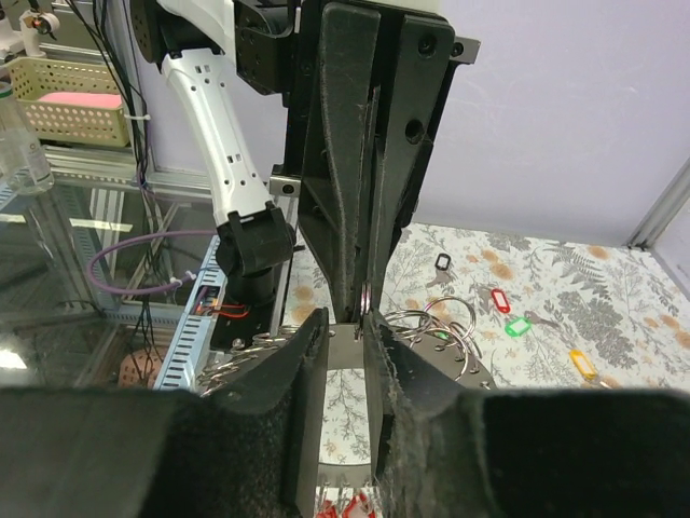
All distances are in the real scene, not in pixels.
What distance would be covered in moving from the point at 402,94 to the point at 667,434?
0.512 feet

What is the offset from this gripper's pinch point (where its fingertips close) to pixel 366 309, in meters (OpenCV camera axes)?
(0.007, -0.002, 0.010)

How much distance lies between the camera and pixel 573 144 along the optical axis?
76.6 cm

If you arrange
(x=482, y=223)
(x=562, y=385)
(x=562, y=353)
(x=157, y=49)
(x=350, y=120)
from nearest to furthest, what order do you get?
(x=350, y=120)
(x=157, y=49)
(x=562, y=385)
(x=562, y=353)
(x=482, y=223)

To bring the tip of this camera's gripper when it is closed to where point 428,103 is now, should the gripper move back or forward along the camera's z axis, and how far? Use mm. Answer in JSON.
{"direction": "forward", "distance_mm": 20}

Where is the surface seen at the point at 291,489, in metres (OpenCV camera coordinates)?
(-0.009, 0.037, 0.068)

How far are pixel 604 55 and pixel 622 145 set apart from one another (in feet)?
0.588

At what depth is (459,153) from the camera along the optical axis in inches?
30.83

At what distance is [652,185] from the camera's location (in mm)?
818

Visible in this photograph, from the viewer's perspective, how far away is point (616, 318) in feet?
2.232

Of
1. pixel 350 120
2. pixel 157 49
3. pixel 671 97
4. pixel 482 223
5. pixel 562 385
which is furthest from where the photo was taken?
pixel 482 223

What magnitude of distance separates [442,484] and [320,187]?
17.1cm

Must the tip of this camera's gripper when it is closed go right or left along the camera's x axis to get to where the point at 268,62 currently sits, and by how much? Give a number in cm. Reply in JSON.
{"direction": "left", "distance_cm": 5.4}

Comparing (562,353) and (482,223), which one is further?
(482,223)

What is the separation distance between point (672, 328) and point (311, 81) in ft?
2.506

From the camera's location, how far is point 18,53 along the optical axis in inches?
41.53

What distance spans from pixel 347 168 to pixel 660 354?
693 millimetres

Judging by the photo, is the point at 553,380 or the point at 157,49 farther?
the point at 553,380

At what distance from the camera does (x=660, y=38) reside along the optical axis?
64.5 cm

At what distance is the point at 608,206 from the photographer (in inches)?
33.66

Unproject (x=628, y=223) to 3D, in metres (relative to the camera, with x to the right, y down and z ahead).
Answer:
(0.589, -0.084, 0.881)

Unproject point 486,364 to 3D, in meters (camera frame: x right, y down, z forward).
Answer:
(0.189, 0.137, 0.576)

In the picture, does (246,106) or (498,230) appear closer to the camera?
(246,106)

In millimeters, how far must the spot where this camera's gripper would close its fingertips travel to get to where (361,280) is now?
19

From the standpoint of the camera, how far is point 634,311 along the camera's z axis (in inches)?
27.59

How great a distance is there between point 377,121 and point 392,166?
2.1 centimetres

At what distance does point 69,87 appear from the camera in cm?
98.4
